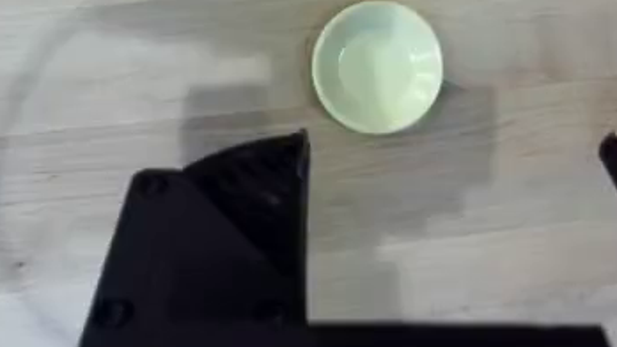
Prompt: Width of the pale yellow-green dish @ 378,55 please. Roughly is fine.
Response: About 8 centimeters

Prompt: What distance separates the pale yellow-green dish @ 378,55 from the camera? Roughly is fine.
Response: About 39 centimeters

